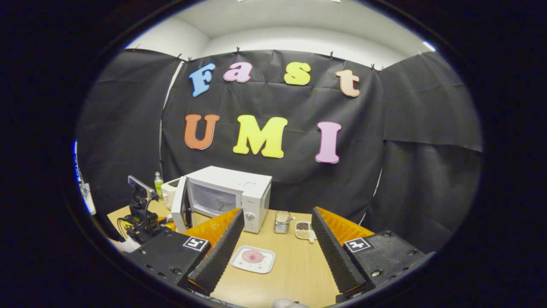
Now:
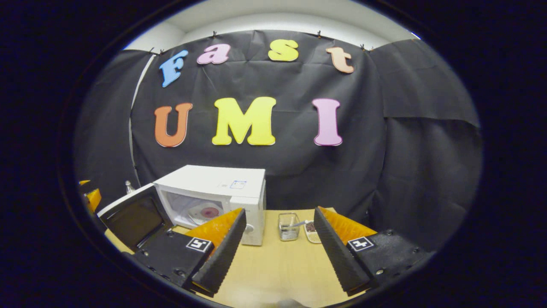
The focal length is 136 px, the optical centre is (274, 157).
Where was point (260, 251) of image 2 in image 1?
[258, 239]
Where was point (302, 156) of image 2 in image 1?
[304, 169]
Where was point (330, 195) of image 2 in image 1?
[325, 205]
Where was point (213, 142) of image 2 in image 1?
[234, 150]
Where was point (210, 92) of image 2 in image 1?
[234, 107]
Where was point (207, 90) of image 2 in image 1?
[231, 106]
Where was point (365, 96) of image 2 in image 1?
[367, 119]
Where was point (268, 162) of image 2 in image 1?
[276, 171]
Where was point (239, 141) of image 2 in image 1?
[255, 152]
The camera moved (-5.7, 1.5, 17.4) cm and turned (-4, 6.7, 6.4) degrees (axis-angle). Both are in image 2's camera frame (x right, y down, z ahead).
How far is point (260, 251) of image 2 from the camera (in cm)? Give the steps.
In image 1: (258, 239)
Lens distortion: too large to triangulate
Depth ≈ 38.2 cm
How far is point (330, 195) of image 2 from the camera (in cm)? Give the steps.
In image 1: (325, 205)
Lens distortion: too large to triangulate
Depth ≈ 80.2 cm
